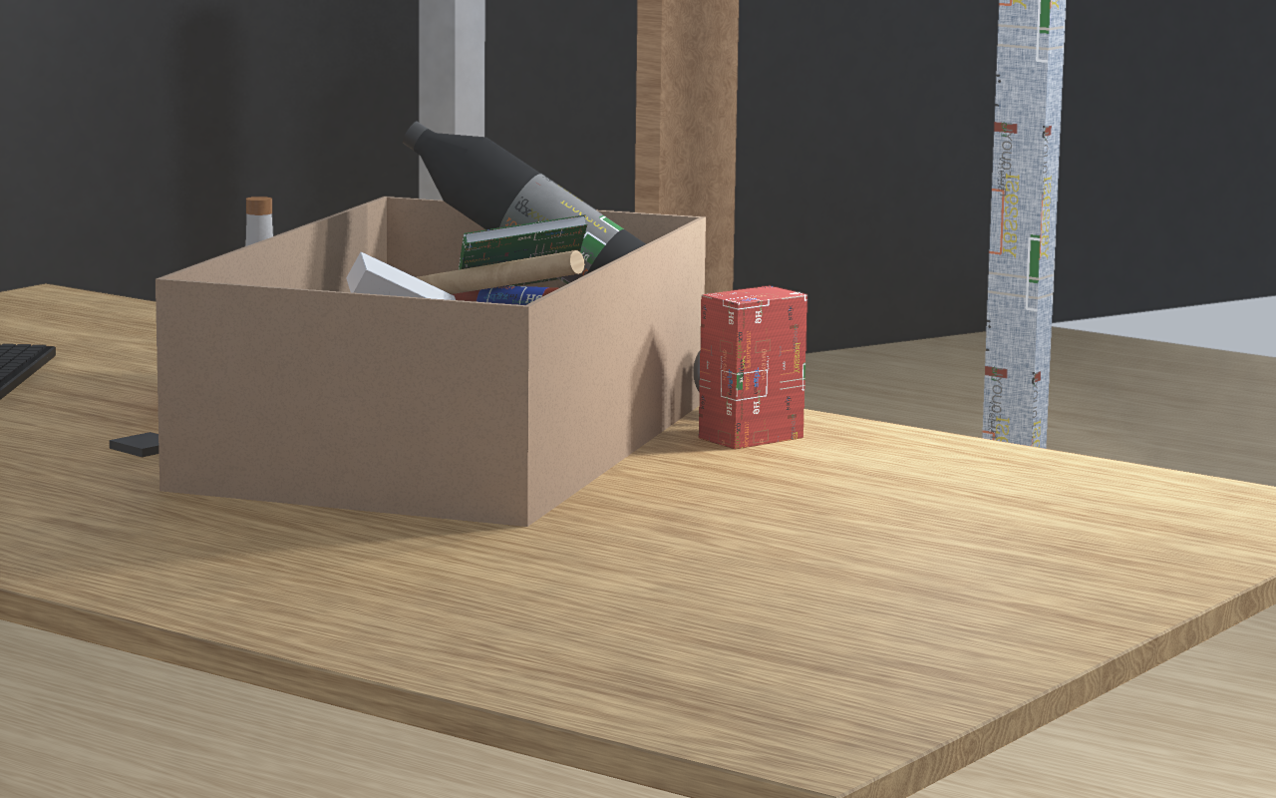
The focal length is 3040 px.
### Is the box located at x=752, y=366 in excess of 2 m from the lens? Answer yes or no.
Yes.

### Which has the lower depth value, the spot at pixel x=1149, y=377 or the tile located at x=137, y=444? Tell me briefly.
The tile located at x=137, y=444 is closer to the camera.

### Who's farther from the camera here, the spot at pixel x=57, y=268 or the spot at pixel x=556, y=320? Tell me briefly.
I think the spot at pixel x=57, y=268.

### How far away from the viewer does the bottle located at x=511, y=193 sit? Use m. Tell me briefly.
Around 3.41 m.

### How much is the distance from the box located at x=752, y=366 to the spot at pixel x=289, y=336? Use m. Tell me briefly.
Estimated: 0.55 m.

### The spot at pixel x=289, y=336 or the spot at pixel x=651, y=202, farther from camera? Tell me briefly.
The spot at pixel x=651, y=202 is more distant.

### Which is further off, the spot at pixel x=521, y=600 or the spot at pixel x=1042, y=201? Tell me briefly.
The spot at pixel x=1042, y=201 is further.

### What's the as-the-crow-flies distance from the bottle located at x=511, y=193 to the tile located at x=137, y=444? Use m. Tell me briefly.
I'd say 0.51 m.

